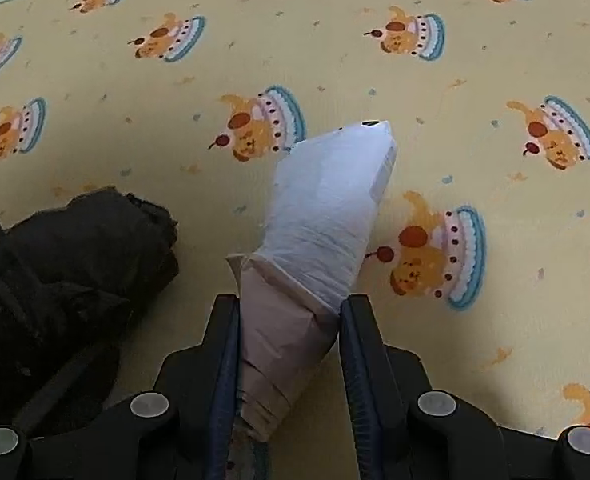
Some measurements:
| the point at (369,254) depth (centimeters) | 15 |
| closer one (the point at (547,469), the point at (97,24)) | point at (547,469) |
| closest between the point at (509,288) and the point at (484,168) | point at (509,288) |
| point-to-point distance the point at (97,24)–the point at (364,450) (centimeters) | 25 |
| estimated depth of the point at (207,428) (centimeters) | 8 |
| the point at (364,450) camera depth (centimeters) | 8 |
